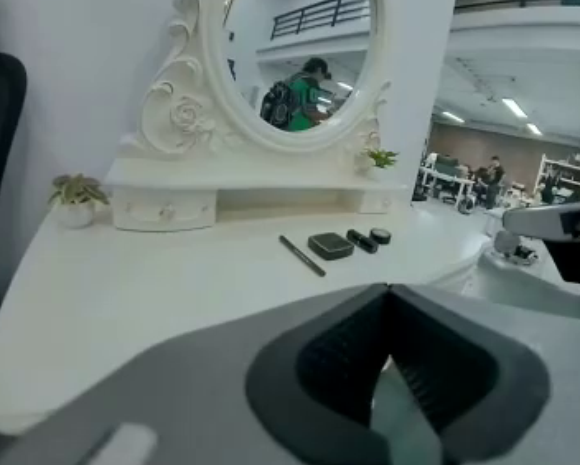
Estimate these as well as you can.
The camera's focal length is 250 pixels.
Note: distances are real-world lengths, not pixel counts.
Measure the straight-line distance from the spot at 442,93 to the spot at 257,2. About 447.1 cm.
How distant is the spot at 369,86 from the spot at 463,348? My estimate is 75.8 cm.
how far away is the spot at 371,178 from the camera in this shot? Its depth is about 71.4 cm.
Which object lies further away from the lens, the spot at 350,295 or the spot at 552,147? It's the spot at 552,147.
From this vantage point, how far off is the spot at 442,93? Its depth is about 337.3 cm.
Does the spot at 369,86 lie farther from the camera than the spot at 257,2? yep
